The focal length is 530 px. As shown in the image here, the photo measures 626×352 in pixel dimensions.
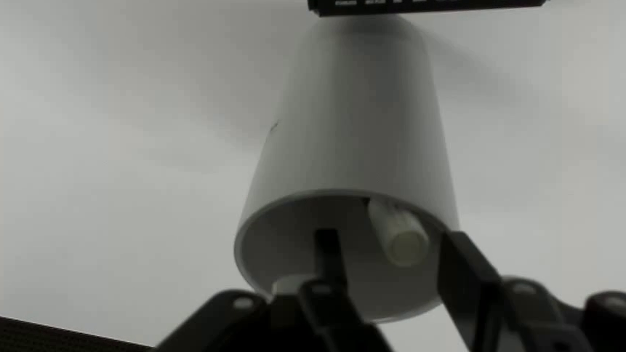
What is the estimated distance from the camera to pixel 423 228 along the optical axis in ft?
0.596

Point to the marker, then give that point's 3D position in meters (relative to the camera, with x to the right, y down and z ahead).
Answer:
(399,233), at (0.026, 0.018, 0.163)

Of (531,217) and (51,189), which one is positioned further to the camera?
(51,189)

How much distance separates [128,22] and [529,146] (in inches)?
9.01

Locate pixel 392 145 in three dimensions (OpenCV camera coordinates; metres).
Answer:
(0.028, -0.010, 0.187)

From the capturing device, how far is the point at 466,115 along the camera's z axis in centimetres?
29.7

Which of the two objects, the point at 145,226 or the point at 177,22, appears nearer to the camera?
the point at 177,22

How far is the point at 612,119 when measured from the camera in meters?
0.290

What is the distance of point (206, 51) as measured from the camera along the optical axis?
0.929ft

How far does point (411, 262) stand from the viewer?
0.548ft

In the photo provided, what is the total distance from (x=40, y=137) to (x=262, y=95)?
0.156 metres

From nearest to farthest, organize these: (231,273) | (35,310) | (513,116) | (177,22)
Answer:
(177,22) < (513,116) < (231,273) < (35,310)

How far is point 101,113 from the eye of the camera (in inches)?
12.67

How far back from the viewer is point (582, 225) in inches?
13.89

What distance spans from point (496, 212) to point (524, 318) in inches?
9.92

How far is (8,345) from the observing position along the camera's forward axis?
2.630 feet

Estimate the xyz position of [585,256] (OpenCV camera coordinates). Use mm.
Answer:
(189, 56, 375)

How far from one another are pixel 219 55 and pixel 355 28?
0.078 m
